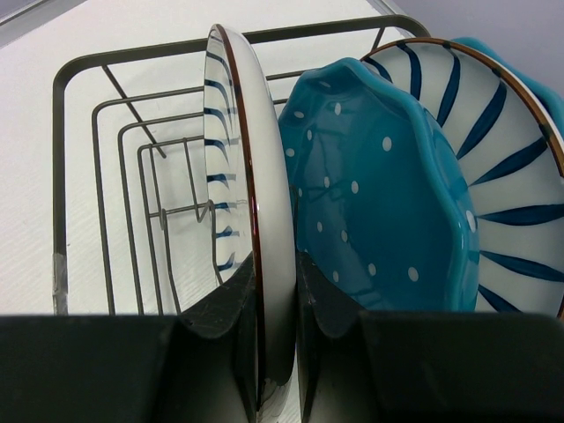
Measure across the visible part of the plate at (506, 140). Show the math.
Real size ≈ 13.4 cm
Edges: (435, 39), (560, 315)
Size in pixels = √((560 - 435)² + (315 - 39)²) = 303 px
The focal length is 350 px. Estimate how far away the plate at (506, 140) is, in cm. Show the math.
Distance = focal length · real size / size in pixels = 350 · 13.4 / 303 = 15.5 cm
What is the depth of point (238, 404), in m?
0.069
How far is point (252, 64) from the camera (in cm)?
11.7
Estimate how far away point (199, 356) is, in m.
0.046
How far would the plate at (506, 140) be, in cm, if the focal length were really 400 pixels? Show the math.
Distance = focal length · real size / size in pixels = 400 · 13.4 / 303 = 17.7 cm
